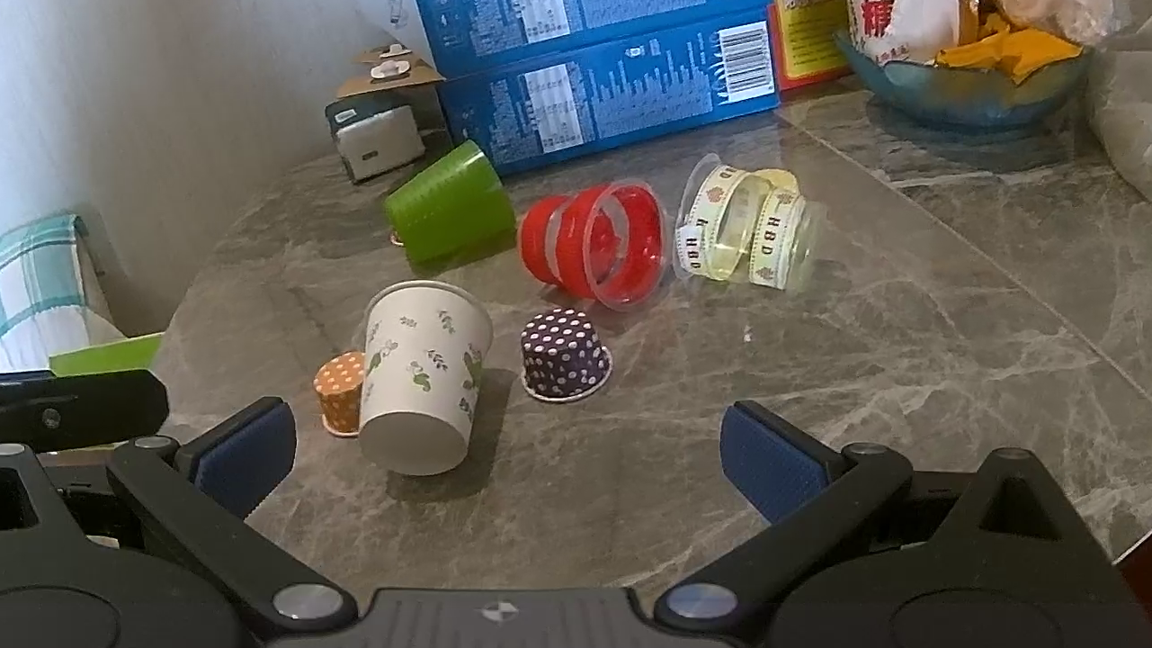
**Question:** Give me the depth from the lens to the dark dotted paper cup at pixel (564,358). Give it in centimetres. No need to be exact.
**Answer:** 34 centimetres

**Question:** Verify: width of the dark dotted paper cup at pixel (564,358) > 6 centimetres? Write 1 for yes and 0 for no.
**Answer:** 0

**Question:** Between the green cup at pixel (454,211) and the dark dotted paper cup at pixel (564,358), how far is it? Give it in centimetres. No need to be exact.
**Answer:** 19 centimetres

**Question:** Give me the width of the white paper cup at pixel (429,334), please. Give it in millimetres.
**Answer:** 56 millimetres

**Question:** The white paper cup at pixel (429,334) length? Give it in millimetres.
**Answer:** 100 millimetres

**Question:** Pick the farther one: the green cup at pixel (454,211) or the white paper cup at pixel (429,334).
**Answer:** the green cup

